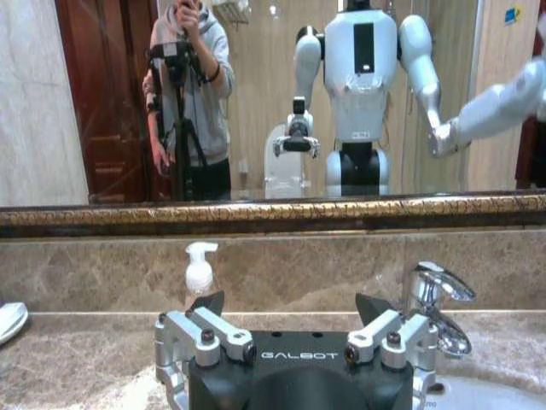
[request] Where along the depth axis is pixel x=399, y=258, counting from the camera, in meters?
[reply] 0.510 meters
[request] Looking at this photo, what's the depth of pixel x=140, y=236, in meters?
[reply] 0.548 meters
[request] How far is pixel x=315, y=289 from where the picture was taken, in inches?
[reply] 21.1 inches
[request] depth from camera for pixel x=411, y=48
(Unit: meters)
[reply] 1.069 meters
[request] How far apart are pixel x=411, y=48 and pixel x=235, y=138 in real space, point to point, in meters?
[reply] 1.931 meters
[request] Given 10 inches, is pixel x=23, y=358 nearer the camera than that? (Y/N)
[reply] N
